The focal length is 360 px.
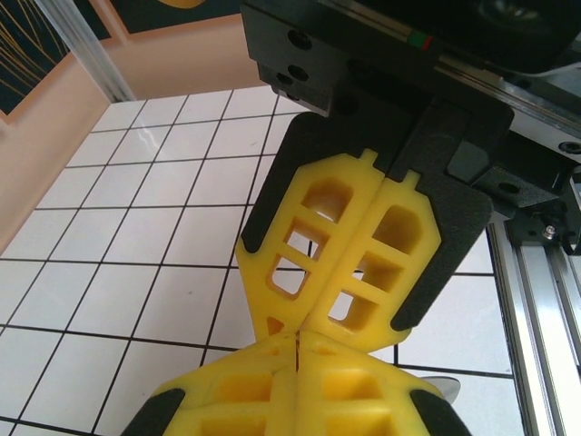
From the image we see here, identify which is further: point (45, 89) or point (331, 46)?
point (45, 89)

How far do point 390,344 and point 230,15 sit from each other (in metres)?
0.709

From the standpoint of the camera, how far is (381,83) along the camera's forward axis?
90 millimetres

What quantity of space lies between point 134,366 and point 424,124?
41.9 cm

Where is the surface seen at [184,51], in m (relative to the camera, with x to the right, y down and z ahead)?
(-0.212, -0.344, 0.728)

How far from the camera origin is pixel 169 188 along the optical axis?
569 mm

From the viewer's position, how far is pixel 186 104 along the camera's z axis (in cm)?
71.2

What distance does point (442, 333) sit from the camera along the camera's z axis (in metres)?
0.346

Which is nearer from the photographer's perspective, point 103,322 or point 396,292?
point 396,292

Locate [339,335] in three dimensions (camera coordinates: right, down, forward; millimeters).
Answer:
(14, 30, 95)

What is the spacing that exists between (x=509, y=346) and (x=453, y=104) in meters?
0.326

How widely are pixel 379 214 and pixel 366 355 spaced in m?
0.033

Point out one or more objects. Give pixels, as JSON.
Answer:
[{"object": "keyring", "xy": [443, 388]}]

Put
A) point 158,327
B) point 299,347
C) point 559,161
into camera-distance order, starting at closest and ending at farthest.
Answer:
point 299,347 < point 559,161 < point 158,327

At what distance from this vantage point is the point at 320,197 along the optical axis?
0.320 ft

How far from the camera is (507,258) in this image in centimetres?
37.4

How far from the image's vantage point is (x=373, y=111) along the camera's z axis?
0.288ft

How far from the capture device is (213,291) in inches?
17.13
